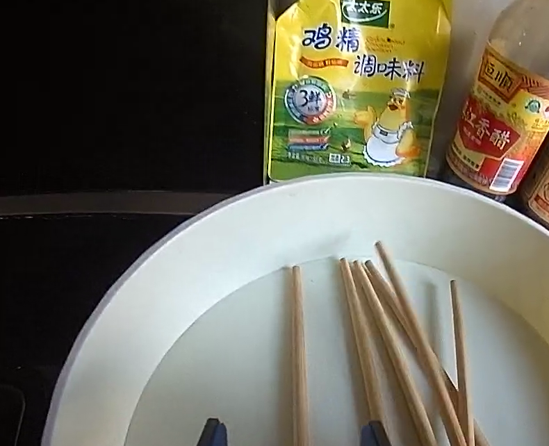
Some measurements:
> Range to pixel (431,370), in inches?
7.8 inches
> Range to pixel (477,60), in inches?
11.3 inches
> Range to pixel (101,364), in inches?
6.2 inches
